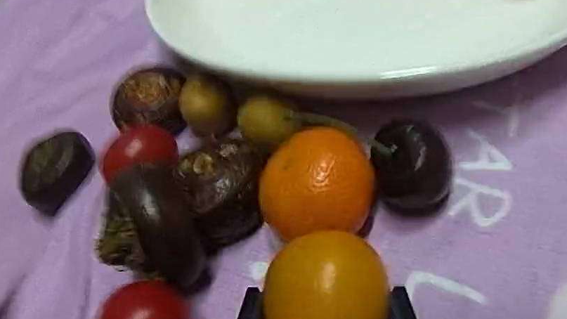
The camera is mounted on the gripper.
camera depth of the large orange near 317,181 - 13 cm.
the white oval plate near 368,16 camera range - 20 cm.
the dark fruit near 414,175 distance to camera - 13 cm.
